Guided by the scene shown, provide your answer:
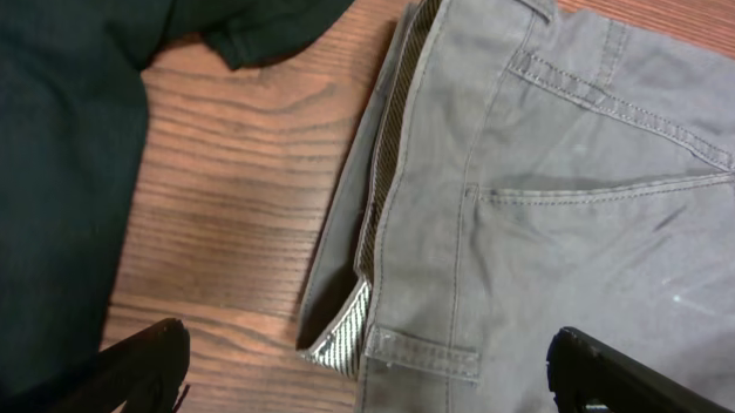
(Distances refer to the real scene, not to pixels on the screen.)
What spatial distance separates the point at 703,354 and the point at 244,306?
0.877 feet

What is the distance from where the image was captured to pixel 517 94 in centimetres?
21.7

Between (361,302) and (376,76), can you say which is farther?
(376,76)

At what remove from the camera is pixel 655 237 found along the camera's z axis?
0.229m

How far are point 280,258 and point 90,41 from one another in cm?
11.8

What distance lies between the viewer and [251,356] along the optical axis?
17.5cm

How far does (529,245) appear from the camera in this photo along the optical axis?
21.1 centimetres

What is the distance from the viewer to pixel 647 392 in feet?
0.206

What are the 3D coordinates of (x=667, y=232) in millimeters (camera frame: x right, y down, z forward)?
(186, 16, 231)

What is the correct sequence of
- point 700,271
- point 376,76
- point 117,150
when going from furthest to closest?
point 700,271
point 376,76
point 117,150

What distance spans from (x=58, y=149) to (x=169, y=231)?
0.174 feet

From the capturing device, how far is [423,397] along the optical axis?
7.14 inches

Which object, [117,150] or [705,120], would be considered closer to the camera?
[117,150]

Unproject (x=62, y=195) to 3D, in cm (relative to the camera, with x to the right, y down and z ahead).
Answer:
(-12.2, -0.4, 15.3)

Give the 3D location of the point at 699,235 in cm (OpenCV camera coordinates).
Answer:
(20.9, 1.8, 23.5)

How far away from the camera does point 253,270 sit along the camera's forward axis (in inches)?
7.13

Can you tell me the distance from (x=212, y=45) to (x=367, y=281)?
13.7 cm

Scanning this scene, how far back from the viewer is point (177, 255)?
17.6 centimetres

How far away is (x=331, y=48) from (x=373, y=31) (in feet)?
0.088

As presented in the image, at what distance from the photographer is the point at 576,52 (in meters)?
0.230

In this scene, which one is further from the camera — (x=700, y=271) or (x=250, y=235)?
(x=700, y=271)

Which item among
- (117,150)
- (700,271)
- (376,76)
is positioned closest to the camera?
(117,150)

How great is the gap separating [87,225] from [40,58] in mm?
67
